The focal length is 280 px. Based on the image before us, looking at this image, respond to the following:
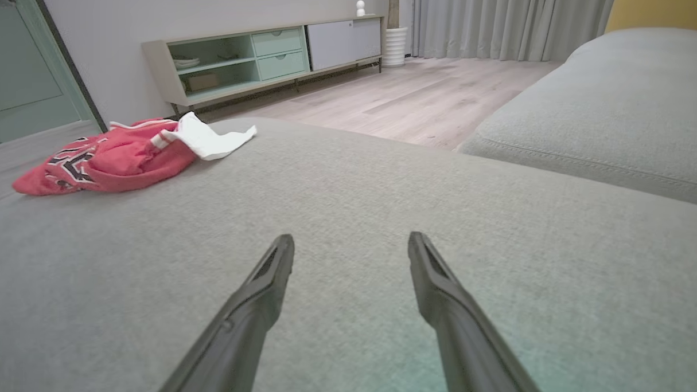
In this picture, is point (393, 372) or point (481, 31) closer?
point (393, 372)

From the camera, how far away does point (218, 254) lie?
18.8 cm

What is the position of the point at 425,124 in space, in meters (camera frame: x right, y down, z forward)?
(0.415, -0.387, 1.567)

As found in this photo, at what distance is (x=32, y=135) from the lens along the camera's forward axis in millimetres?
1889

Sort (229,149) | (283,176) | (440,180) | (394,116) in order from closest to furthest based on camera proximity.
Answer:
(440,180) → (283,176) → (229,149) → (394,116)

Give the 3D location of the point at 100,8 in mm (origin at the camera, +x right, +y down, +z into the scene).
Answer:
(-1419, -1077, 1616)

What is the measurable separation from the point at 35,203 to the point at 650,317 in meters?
0.540

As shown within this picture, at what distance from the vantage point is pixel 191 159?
12.96 inches

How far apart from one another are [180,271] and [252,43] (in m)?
2.158

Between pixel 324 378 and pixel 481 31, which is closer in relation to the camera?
pixel 324 378

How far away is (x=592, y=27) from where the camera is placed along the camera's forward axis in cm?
258.4

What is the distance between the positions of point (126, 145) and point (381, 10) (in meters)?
3.532

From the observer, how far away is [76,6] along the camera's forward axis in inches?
60.52

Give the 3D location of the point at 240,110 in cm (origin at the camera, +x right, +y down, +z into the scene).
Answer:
(-81.7, -64.3, 217.9)

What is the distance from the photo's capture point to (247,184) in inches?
10.63

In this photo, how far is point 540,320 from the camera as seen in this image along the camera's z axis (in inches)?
4.87

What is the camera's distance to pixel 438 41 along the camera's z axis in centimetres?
353.1

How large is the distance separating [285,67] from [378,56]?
111.2 cm

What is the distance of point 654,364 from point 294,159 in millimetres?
302

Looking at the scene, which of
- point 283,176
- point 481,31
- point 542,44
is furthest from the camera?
point 481,31

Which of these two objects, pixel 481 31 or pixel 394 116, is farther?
pixel 481 31

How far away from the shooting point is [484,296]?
0.453 feet

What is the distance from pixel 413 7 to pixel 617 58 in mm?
3367
